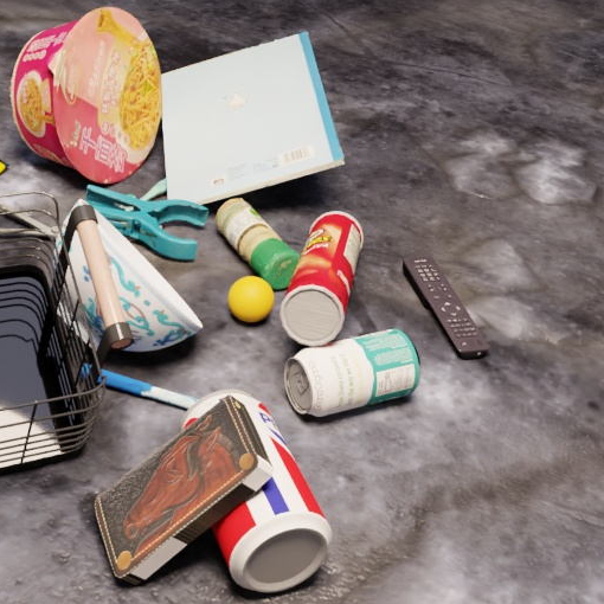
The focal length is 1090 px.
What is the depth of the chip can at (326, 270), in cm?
93.8
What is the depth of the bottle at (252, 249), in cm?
102.5
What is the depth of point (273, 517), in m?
0.70
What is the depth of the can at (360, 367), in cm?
86.6
